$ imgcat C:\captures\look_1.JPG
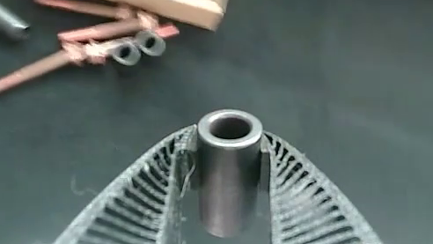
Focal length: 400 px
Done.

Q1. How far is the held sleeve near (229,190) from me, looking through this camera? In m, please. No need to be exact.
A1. 0.12 m

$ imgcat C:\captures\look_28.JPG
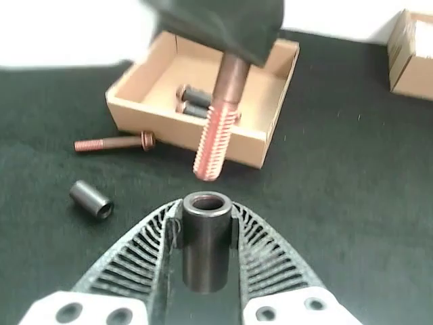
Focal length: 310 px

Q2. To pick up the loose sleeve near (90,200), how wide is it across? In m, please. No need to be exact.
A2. 0.02 m

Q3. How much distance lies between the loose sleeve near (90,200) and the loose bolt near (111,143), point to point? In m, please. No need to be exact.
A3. 0.07 m

